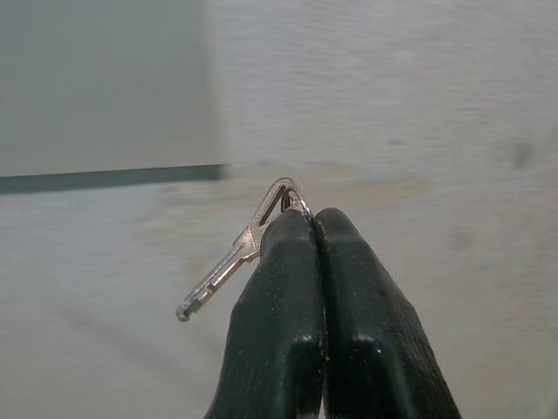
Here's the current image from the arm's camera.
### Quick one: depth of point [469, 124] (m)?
Roughly 0.229 metres from the viewpoint.

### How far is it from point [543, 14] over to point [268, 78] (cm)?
roughly 16.6 centimetres

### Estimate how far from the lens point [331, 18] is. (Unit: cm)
Estimated at 20.4 centimetres.

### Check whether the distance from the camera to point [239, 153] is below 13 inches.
Yes

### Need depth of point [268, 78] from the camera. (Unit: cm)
21.6 centimetres, roughly.

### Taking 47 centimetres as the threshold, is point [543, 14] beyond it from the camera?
No

